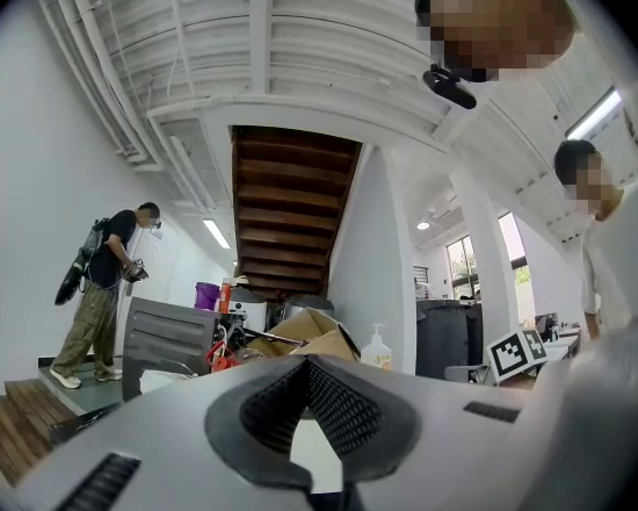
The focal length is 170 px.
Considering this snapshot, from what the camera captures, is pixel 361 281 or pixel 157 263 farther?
pixel 157 263

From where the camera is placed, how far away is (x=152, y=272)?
6.403 feet

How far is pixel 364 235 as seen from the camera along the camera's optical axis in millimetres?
1722

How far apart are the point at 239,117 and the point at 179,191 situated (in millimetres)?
1769

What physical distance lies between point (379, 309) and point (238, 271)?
6.783 feet

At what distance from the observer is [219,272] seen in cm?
447.9

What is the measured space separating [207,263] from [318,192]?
3.37 m

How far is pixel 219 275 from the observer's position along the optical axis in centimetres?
448.7

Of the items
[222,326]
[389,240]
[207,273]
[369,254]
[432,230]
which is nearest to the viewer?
[222,326]

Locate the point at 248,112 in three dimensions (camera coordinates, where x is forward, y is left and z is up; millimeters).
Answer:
(1180, 568, 1222)

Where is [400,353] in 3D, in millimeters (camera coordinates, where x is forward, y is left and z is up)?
(898, -489, -570)

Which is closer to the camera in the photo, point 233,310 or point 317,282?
point 233,310

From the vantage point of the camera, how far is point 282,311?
1.84 metres

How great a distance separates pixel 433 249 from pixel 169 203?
1047.0 centimetres

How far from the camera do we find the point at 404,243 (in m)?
1.14

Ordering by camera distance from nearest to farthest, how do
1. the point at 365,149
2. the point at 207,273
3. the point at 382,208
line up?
the point at 382,208 → the point at 365,149 → the point at 207,273

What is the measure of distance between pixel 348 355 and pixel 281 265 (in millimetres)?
2146

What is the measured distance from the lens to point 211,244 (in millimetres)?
3816

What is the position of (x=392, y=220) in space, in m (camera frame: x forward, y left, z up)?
(1.243, -0.545, 0.264)

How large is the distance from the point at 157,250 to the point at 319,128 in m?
2.75

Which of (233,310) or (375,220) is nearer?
(233,310)

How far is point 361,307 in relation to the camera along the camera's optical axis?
1.55m

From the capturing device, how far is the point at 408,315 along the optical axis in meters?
0.96
